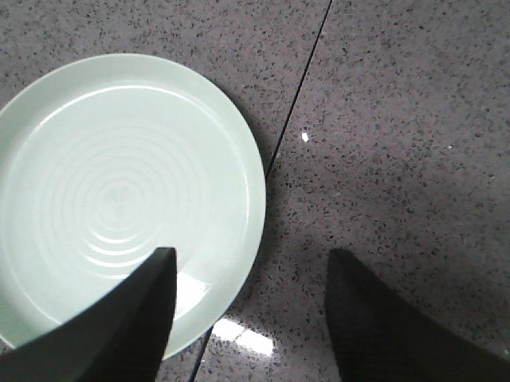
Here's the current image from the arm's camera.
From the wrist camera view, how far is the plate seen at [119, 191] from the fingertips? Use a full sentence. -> The gap from the gripper tips to the plate seen at [119, 191] is around 145 millimetres.
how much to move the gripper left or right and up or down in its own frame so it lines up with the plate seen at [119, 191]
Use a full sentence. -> The alignment correction needed for the plate seen at [119, 191] in the gripper frame is 79 millimetres to the left and 22 millimetres down.
